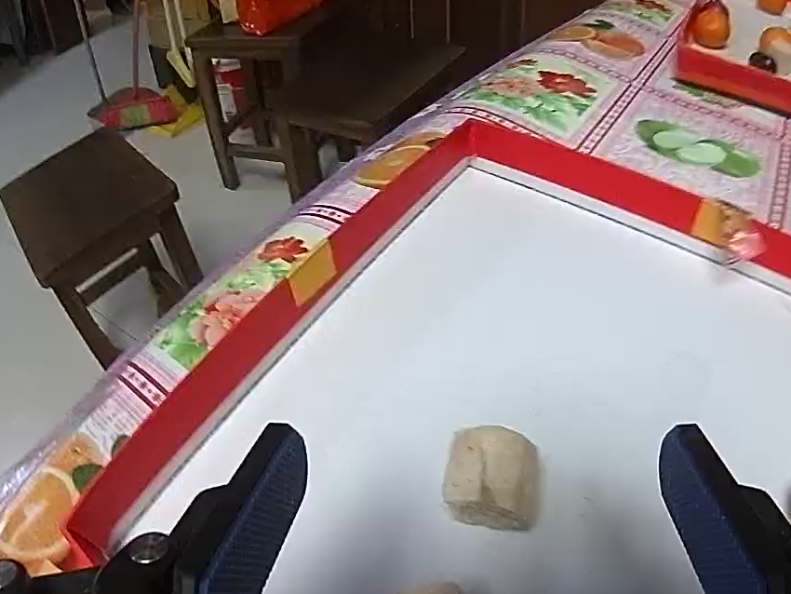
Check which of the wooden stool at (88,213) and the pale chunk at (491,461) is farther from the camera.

wooden stool

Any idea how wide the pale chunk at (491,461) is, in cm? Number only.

2.3

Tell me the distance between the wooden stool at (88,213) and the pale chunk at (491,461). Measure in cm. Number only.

72.1

